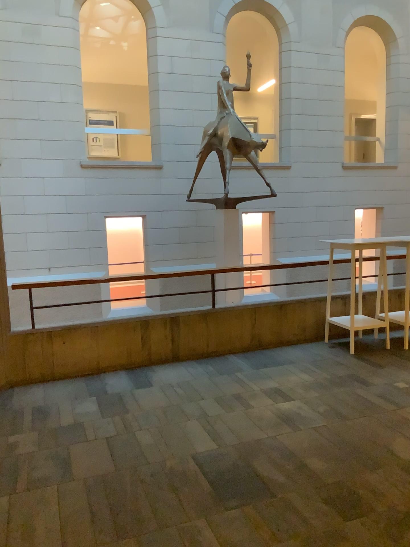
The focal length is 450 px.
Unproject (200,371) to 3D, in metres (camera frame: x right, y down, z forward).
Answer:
(-0.03, 1.01, 4.41)

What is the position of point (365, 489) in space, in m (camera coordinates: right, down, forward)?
(0.88, 1.21, 2.48)

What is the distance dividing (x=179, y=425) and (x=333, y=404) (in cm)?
123

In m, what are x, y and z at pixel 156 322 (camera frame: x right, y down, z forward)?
(-0.50, 0.57, 4.71)

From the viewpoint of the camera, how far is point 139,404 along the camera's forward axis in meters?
3.67

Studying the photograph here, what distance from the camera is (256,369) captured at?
173 inches

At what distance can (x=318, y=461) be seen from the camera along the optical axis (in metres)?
2.76

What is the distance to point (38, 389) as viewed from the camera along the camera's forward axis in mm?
4062

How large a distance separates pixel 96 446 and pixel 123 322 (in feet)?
5.54

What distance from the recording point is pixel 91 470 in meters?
2.74

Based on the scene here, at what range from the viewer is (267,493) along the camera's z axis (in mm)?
2471

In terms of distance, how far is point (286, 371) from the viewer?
430 centimetres

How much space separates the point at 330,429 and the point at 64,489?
5.84 feet

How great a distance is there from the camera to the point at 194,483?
8.44 ft

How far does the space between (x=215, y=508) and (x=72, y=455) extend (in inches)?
42.1

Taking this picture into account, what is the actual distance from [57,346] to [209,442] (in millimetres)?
1971

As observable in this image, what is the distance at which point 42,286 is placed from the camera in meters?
4.28
